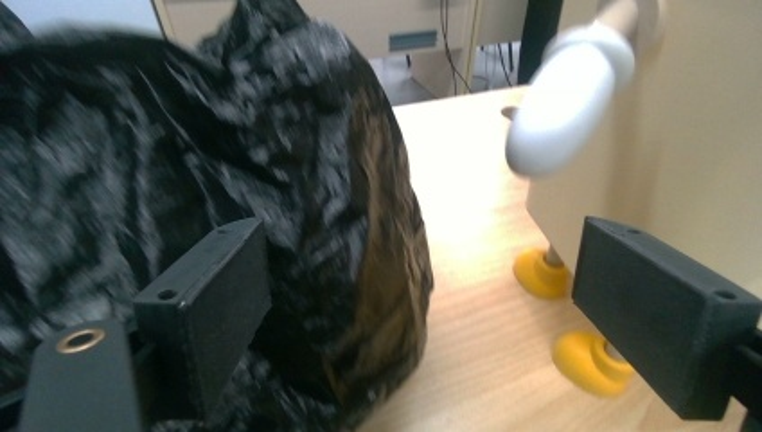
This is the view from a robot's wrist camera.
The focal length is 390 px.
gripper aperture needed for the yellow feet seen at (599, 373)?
0.027 m.

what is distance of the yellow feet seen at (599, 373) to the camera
0.241 m.

